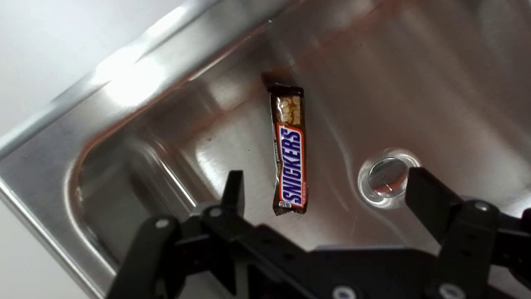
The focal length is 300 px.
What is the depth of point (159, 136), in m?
0.29
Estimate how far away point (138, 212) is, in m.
0.26
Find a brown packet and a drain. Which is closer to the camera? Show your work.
Brown packet: pixel (286, 96), depth ≈ 27.5 cm
Drain: pixel (382, 177), depth ≈ 31.7 cm
Depths: 27.5 < 31.7
Closer: brown packet
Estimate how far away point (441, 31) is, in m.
0.28
